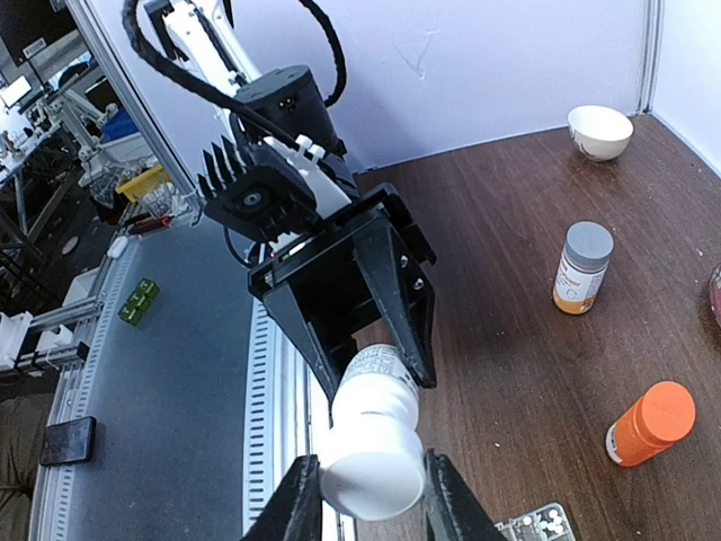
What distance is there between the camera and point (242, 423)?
0.43 meters

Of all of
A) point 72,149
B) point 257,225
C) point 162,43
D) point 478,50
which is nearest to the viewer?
point 257,225

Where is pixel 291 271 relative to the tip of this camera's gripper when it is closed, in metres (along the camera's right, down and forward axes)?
(-0.040, -0.053, 0.104)

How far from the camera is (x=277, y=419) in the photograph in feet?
1.38

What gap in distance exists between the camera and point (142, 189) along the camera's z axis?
32.52 inches

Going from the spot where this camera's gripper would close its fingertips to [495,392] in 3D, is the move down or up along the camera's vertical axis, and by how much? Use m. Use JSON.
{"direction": "down", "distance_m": 0.080}

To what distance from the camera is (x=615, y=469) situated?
288 mm

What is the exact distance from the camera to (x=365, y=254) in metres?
0.18

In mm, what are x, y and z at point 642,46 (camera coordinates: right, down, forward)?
(585, -466, 565)

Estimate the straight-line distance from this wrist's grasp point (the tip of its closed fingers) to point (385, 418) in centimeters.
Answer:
1.7

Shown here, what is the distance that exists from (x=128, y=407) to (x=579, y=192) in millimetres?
772

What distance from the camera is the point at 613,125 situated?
0.54 metres

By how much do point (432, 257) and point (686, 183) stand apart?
0.58 m

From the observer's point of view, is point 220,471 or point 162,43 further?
point 220,471

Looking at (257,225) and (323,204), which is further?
(323,204)

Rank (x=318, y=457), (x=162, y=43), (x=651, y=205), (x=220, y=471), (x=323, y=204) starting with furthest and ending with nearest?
1. (x=651, y=205)
2. (x=220, y=471)
3. (x=162, y=43)
4. (x=323, y=204)
5. (x=318, y=457)

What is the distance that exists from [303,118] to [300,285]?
0.11 m

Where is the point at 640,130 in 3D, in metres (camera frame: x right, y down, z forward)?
(0.545, -0.273, 0.590)

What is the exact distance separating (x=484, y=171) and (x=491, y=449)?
443 mm

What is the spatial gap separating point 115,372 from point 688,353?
0.83 metres

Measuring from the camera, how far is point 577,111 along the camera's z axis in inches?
22.24

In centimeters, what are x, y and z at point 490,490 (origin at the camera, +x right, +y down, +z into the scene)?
(12.2, 21.8, 31.7)

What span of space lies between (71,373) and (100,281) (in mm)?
233

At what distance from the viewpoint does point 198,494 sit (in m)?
0.38

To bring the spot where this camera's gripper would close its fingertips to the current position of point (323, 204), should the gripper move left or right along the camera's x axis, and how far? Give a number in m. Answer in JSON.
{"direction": "left", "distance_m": 0.024}

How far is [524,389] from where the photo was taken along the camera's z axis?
37.4 cm

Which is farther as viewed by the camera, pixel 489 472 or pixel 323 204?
pixel 489 472
